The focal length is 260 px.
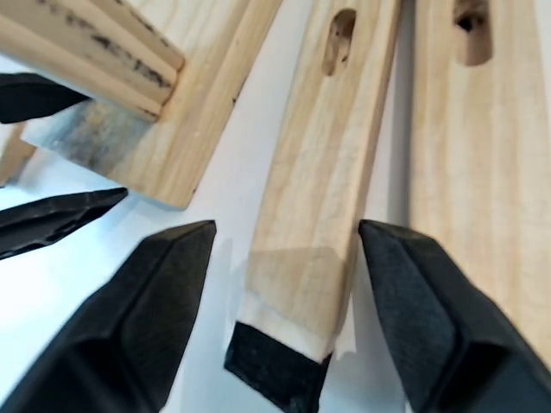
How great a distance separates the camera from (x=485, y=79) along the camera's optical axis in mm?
95

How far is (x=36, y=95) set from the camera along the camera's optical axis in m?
0.154

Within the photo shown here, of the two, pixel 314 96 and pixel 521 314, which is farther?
pixel 314 96

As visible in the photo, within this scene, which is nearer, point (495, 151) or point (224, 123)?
point (495, 151)

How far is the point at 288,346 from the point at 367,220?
0.176 feet

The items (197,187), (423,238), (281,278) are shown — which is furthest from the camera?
(197,187)

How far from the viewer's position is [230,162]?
148 millimetres

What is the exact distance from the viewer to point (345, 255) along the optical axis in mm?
94

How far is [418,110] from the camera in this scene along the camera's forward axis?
104 millimetres

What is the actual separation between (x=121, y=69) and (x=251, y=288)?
111 mm

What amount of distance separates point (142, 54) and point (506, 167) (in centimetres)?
15.5

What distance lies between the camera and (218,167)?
150 millimetres

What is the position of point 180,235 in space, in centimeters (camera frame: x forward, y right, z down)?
(7.6, -2.8, 0.8)

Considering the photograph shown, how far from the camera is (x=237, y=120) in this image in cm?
15.4

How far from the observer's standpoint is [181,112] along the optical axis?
0.470ft

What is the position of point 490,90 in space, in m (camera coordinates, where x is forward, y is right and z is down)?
(0.094, 0.076, -0.041)

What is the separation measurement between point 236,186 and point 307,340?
0.085m

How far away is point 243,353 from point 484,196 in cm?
10.2

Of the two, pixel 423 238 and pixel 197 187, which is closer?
pixel 423 238

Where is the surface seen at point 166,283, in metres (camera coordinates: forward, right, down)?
(0.065, -0.027, 0.019)

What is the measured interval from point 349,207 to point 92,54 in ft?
0.385

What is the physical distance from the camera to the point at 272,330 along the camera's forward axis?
0.096 m

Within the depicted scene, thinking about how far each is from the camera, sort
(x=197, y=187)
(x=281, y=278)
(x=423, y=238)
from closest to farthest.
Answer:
(x=423, y=238)
(x=281, y=278)
(x=197, y=187)
